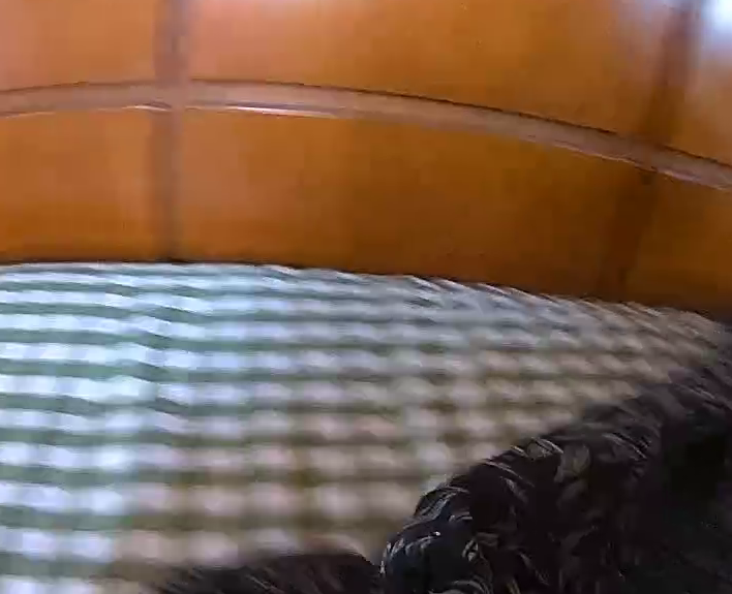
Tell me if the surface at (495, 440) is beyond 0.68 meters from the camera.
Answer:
nope
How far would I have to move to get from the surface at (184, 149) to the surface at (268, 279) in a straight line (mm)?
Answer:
I'd say 157 millimeters.
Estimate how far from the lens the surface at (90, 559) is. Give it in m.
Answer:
Its depth is about 0.258 meters.
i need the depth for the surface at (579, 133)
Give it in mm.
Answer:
Depth: 550 millimeters.
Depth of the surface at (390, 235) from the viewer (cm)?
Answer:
Estimated at 59.4 centimeters.
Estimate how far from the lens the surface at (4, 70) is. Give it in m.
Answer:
Somewhere near 0.496 meters.
